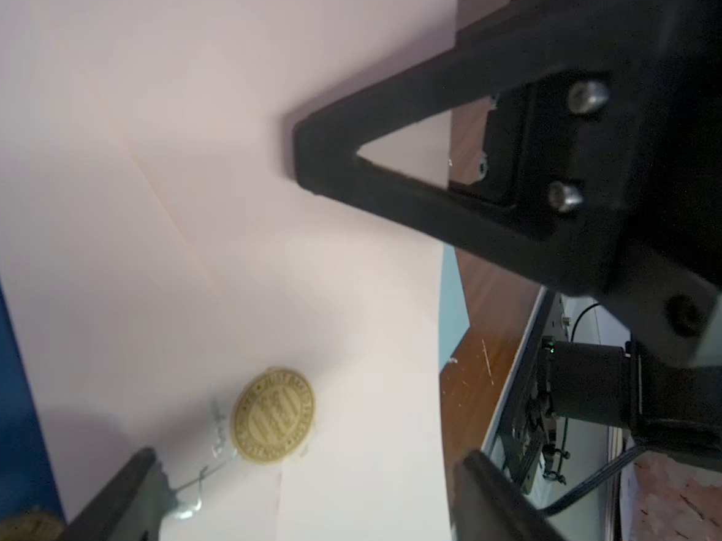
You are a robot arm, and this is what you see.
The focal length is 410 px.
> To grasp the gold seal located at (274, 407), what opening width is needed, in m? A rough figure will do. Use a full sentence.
To fit around the gold seal located at (274, 407), the fingers should spread 0.03 m.
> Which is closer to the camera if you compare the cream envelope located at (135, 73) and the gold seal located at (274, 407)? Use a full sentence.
In the depth comparison of the cream envelope located at (135, 73) and the gold seal located at (274, 407), the closer one is the cream envelope.
